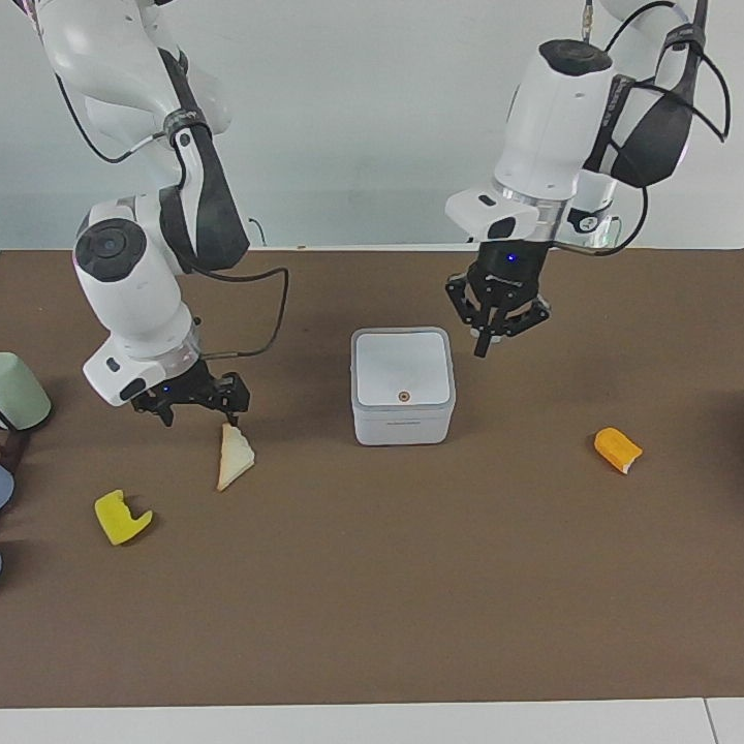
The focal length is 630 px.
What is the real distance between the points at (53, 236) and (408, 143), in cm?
114.6
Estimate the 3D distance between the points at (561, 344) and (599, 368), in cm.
7.8
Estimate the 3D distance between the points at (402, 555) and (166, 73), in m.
0.67
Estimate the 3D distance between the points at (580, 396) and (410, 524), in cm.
36.3
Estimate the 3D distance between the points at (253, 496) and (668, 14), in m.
0.81
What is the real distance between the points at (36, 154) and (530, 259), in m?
1.62
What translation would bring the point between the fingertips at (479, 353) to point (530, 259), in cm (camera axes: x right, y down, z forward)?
3.6, -9.7, -12.3
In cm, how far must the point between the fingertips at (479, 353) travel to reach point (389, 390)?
16.4
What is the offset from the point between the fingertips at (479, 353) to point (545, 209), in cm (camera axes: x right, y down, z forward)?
4.1, -14.0, -16.6
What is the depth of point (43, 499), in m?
0.93
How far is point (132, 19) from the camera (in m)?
0.70
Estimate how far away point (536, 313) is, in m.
0.73
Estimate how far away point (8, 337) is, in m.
1.10
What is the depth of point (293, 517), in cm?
92.0
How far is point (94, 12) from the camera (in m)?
0.68
